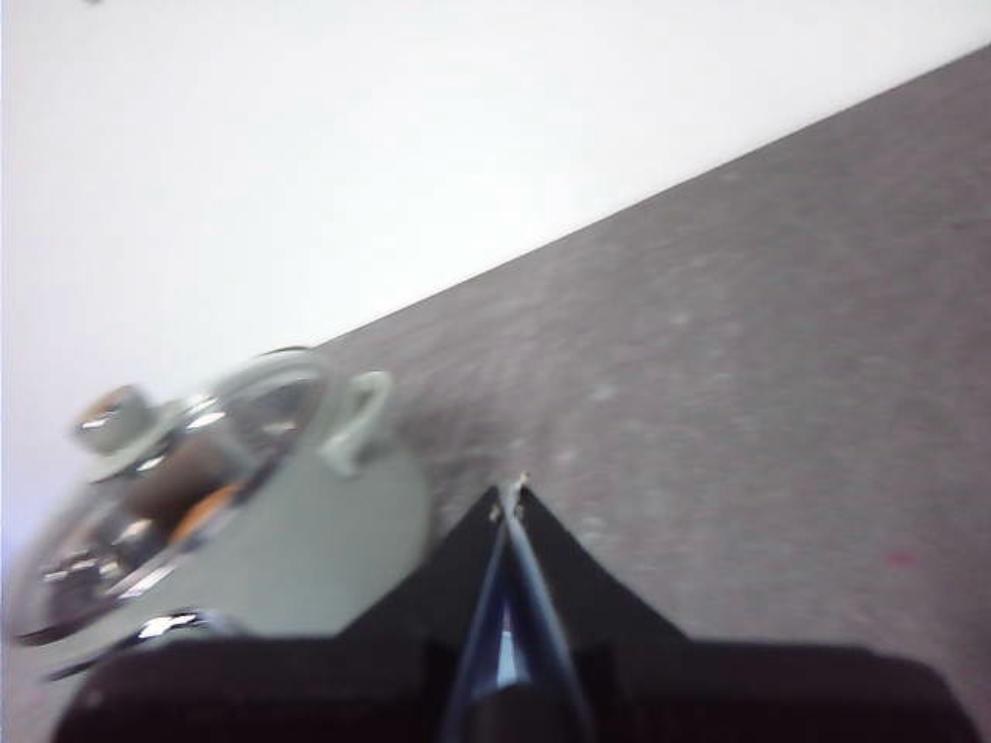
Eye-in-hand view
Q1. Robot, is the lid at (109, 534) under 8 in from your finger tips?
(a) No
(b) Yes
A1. (a) No

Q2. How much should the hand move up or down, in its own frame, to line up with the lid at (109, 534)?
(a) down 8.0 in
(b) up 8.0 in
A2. (a) down 8.0 in

